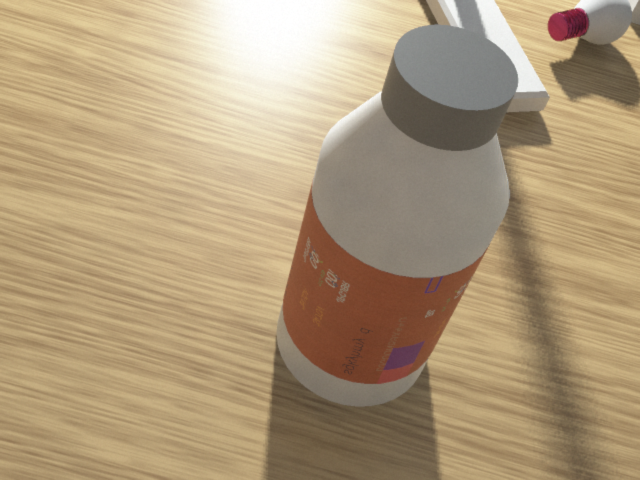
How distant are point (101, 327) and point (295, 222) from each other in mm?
82

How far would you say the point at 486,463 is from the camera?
0.882 ft

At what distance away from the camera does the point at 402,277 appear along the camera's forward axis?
0.219 m

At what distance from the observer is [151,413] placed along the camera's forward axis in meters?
0.260

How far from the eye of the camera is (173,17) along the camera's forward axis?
1.244 ft

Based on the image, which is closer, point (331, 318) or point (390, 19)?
point (331, 318)

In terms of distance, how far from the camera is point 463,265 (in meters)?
0.221

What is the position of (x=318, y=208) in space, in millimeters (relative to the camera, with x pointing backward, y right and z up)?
(-224, 0, 8)

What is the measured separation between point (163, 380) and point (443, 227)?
4.33 inches

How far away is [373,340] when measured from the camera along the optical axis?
24.3cm

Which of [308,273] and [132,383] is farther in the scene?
[132,383]

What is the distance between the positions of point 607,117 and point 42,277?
258mm

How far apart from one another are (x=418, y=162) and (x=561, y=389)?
0.129m

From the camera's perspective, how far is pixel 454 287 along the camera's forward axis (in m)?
0.230

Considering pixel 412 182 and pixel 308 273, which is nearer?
pixel 412 182

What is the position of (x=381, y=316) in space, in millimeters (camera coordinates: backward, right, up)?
(-233, 17, -21)

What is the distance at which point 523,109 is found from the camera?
377 millimetres
